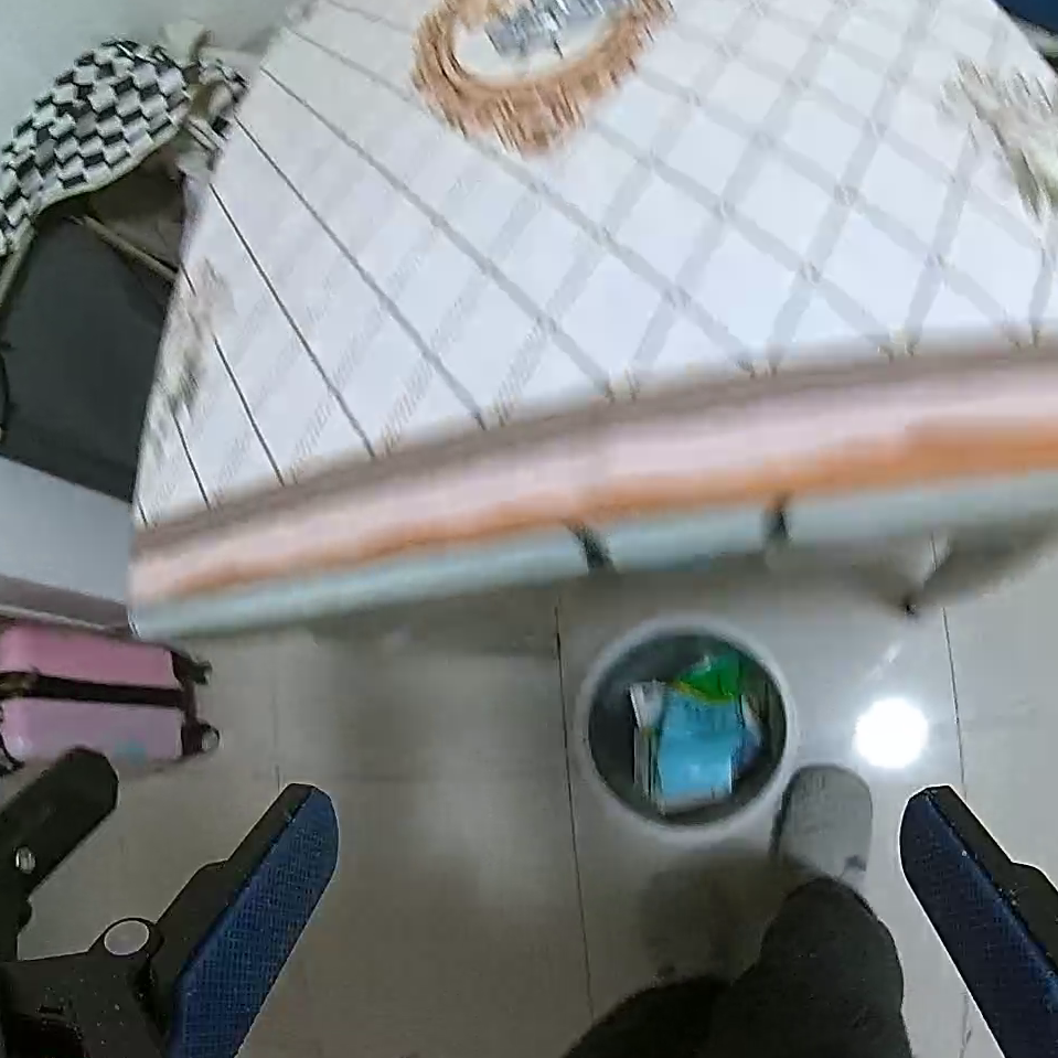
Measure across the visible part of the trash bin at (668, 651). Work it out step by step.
True span ≈ 24.5 cm
Edges: (684, 627), (684, 829)
Apparent span = 829 − 627 = 202 px
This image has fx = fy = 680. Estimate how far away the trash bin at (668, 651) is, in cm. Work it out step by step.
Depth = focal length × true span / apparent span = 680 × 24.5 / 202 = 82.5 cm
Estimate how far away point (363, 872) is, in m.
1.10
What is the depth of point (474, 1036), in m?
1.00
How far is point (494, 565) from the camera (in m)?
0.35
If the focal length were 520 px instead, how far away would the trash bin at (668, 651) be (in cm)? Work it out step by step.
Depth = focal length × true span / apparent span = 520 × 24.5 / 202 = 63.1 cm
